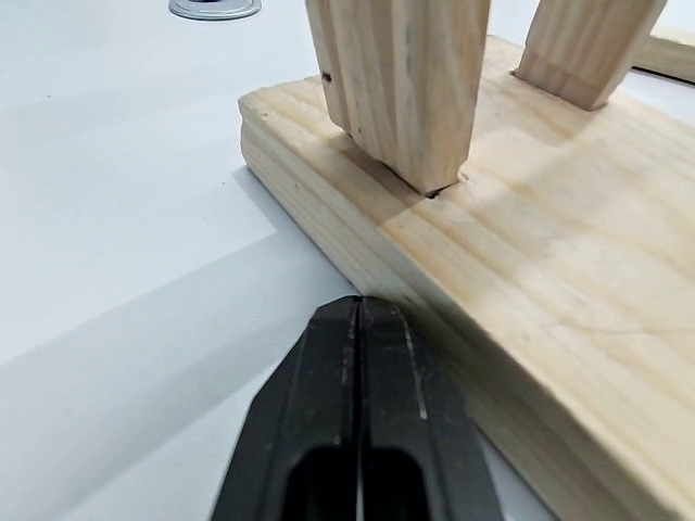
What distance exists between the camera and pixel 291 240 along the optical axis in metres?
0.108

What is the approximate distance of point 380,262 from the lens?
0.084 meters

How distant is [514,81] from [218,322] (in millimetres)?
135

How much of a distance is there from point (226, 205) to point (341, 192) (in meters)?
0.051

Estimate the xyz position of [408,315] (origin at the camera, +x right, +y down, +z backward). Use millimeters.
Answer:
(14, 8, -84)

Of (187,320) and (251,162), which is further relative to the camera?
(251,162)

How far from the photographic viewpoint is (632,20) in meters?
0.100

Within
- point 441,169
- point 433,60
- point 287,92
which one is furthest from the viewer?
point 287,92

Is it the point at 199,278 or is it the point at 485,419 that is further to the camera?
the point at 199,278

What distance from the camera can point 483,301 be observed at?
69mm

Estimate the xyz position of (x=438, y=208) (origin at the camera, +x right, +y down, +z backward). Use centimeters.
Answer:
(2.2, -1.9, -8.4)

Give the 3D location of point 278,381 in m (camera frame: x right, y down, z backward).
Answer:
(-0.015, 0.020, -0.067)

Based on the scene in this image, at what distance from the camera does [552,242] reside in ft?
0.265

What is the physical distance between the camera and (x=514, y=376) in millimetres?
64

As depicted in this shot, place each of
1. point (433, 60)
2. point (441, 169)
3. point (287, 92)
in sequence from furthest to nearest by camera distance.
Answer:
point (287, 92), point (441, 169), point (433, 60)

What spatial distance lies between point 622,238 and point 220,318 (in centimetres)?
10.7

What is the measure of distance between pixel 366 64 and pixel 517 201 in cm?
5.1

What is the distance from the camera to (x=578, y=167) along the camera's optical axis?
0.099 m

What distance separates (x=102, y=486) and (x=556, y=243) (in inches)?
4.42

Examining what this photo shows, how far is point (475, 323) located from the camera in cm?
6.7

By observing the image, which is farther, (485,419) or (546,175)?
(546,175)

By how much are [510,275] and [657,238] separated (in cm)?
4.6

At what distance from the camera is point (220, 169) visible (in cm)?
12.7
